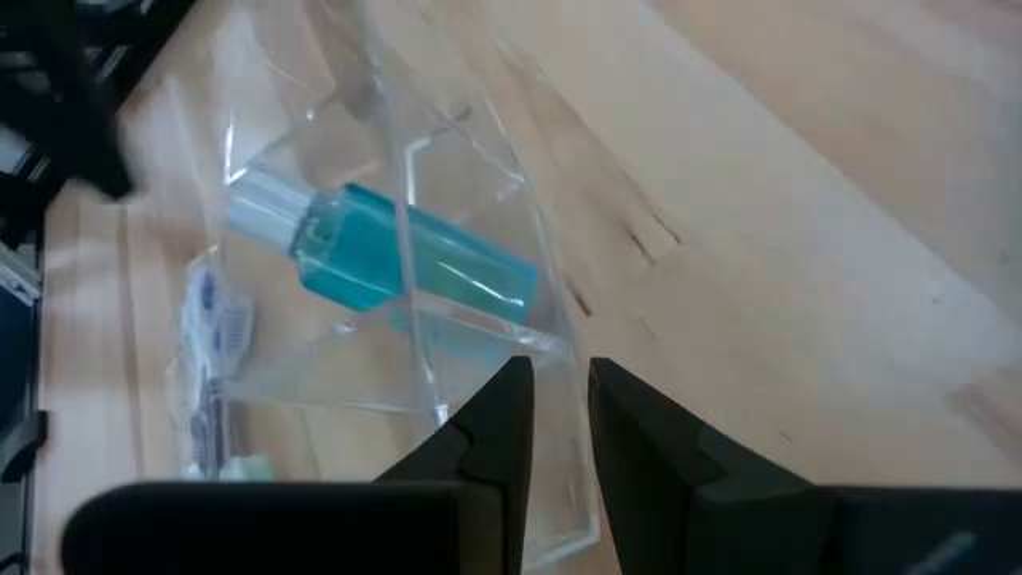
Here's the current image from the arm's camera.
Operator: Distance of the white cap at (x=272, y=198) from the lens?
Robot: About 5.8 in
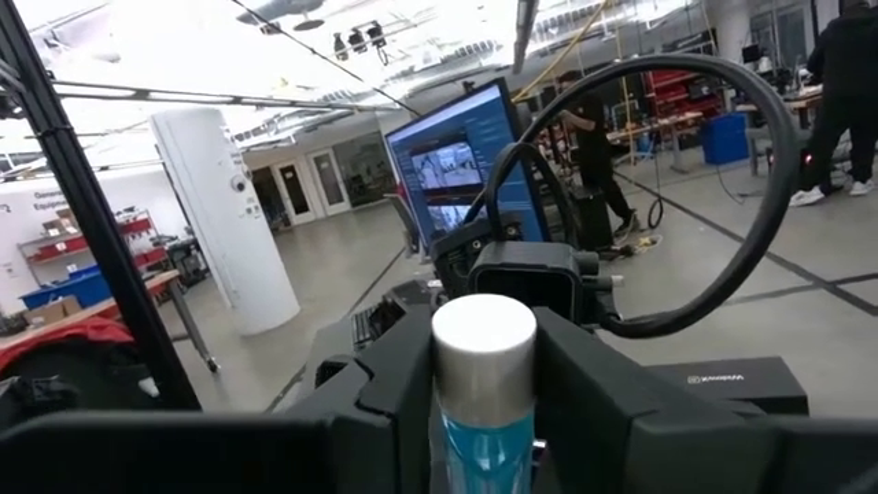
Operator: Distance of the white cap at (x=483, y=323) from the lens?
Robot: About 3.7 in
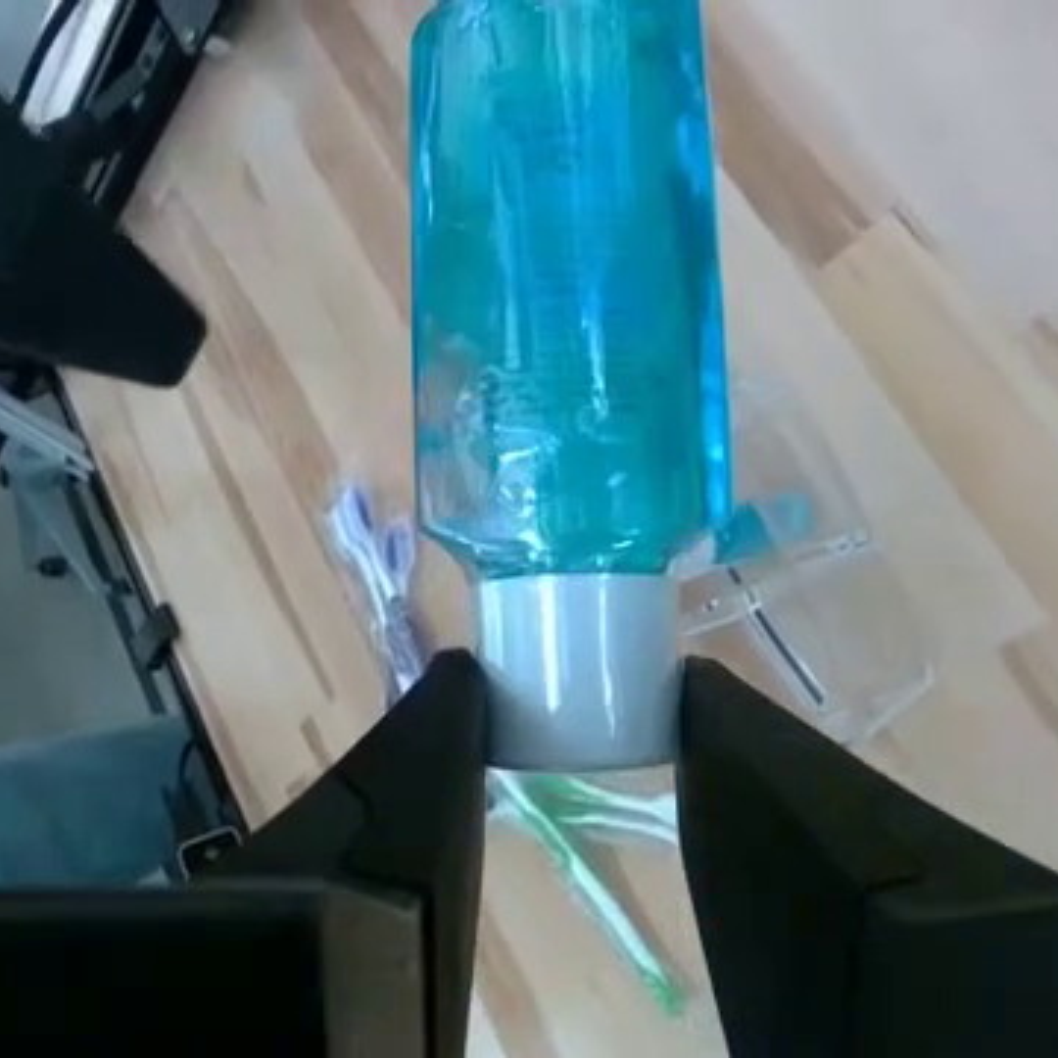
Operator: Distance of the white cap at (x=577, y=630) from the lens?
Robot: About 3.8 in
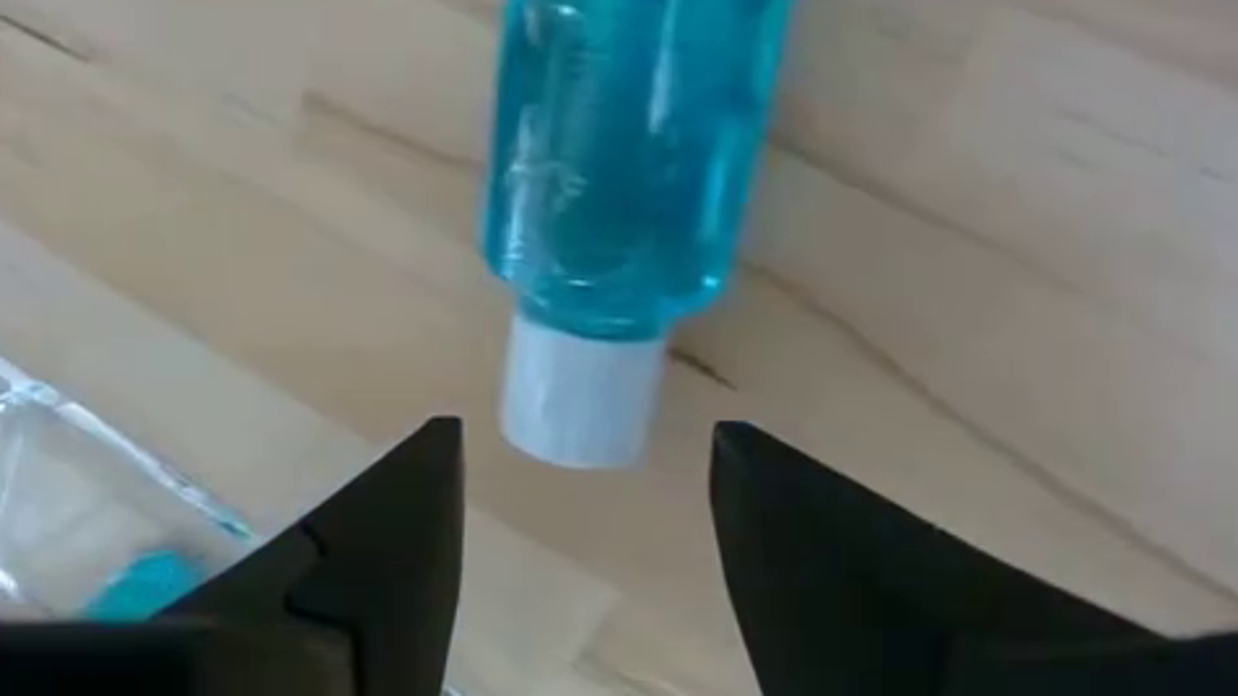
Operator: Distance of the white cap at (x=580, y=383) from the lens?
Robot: About 4.7 in
